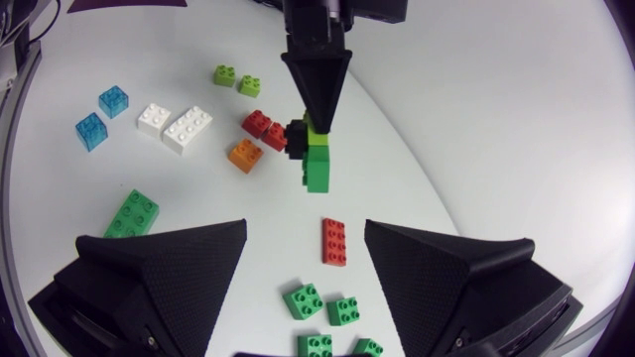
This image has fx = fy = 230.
Depth estimate for point (129, 78), please.
A) 230 mm
B) 117 mm
=> A)
how far is point (397, 32) from the flat red plate at (333, 241) in real life
A) 1867 mm
B) 677 mm
C) 1124 mm
D) 408 mm
=> B)
How much farther than point (293, 308) is the flat red plate at (333, 241) from the camera?
A) 45 mm
B) 81 mm
=> B)
From this vantage point, how far off is point (382, 327)?
A) 531 mm
B) 251 mm
=> B)
camera to point (190, 172) longer than camera to point (383, 248)?
A) No
B) Yes
=> B)
how far is point (383, 248) from point (382, 327) in real life
A) 261 mm
B) 126 mm
C) 541 mm
D) 61 mm
=> A)
Estimate how far from the lens point (124, 230) is.
A) 63 mm
B) 139 mm
=> B)
Please estimate how far point (124, 230) lies from point (293, 308).
A) 179 mm
B) 112 mm
=> A)
